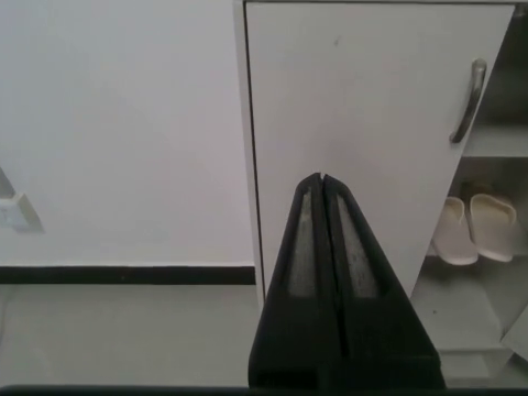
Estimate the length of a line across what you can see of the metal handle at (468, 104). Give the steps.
True span ≈ 9.5 cm
Endpoints: (457, 142), (482, 59)
Apparent span = √((482 − 457)² + (142 − 59)²) = 87 px
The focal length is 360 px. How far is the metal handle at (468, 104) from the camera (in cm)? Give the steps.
Distance from the camera = focal length × true span ÷ apparent span = 360 × 9.5 ÷ 87 = 39.3 cm
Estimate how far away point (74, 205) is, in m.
0.868
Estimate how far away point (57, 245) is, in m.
0.954
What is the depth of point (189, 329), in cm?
95.4
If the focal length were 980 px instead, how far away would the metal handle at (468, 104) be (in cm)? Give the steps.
Distance from the camera = focal length × true span ÷ apparent span = 980 × 9.5 ÷ 87 = 107.0 cm
